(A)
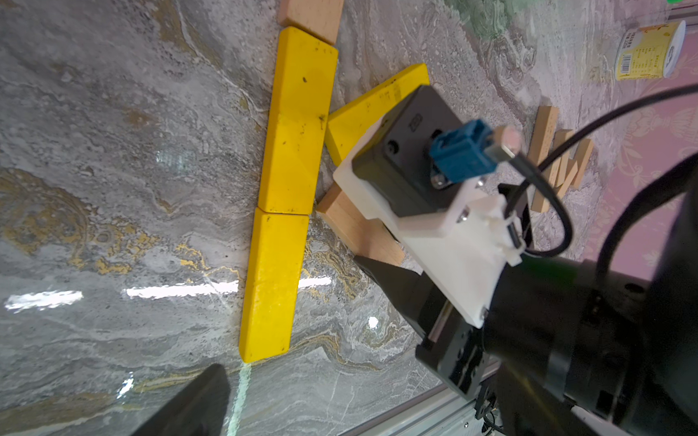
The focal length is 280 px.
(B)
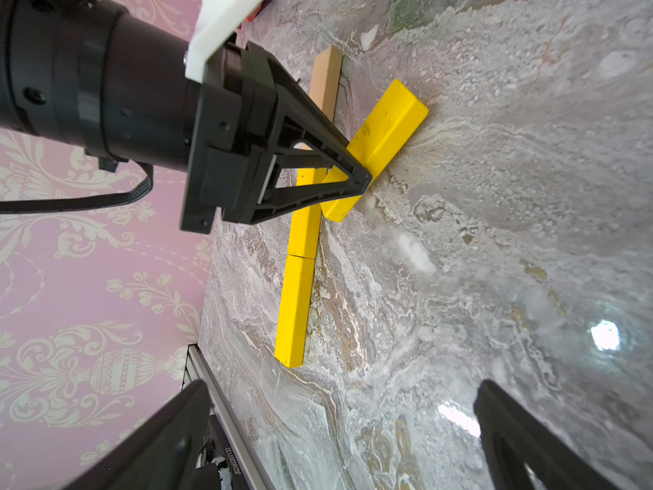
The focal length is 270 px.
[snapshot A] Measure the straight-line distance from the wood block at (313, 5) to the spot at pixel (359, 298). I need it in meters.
Roughly 0.195 metres.
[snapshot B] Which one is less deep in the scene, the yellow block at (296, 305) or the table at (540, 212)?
Pretty sure it's the table.
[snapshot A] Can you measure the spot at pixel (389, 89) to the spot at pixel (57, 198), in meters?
About 0.176 metres.
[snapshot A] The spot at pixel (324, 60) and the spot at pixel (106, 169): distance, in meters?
It comes to 0.115 metres.
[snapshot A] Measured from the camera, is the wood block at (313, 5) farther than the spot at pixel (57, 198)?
yes
